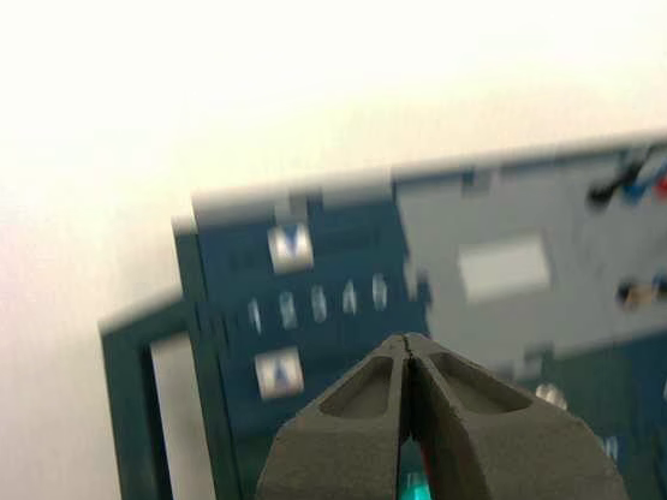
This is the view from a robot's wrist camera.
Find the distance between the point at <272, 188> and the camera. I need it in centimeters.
Roughly 35 centimeters from the viewpoint.
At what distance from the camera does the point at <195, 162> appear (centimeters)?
Close to 35 centimeters.
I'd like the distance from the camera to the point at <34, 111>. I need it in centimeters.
The point at <34, 111> sits about 35 centimeters away.
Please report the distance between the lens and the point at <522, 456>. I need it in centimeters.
I'd say 7 centimeters.
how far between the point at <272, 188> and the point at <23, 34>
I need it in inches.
Somewhere around 8 inches.
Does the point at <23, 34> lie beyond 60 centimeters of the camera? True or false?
false
